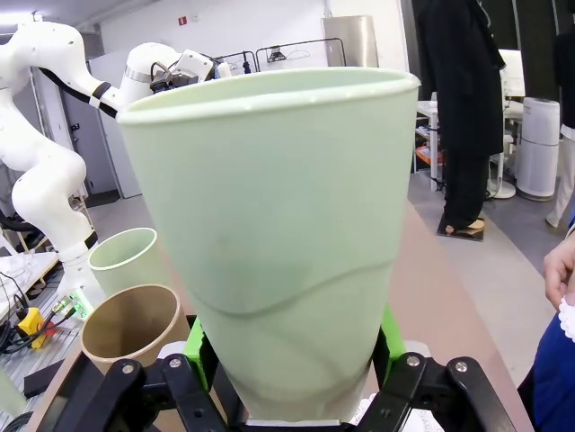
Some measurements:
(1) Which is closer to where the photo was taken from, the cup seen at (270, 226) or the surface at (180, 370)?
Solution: Should be the cup seen at (270, 226).
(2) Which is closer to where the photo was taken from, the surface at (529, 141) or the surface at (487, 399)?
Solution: Should be the surface at (487, 399).
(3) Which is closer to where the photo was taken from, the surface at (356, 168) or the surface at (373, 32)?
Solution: Should be the surface at (356, 168).
